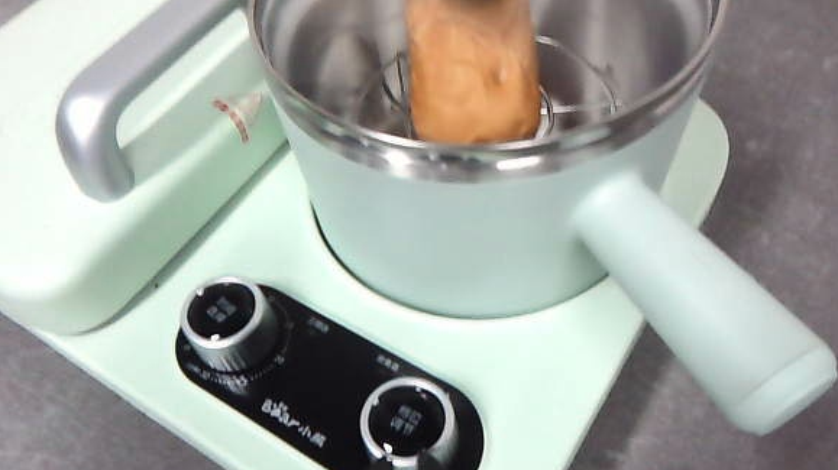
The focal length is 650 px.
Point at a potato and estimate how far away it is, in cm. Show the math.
Position in the image: (471, 70)
Endpoints: (409, 61), (536, 54)
Size in pixels = sqrt((536 - 409)^2 + (61 - 54)^2) = 127 px
Actual size ≈ 4.6 cm
Distance = focal length * actual size / size in pixels = 650 * 4.6 / 127 = 23.5 cm
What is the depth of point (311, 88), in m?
0.26
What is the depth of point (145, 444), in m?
0.31
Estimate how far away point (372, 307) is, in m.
0.27
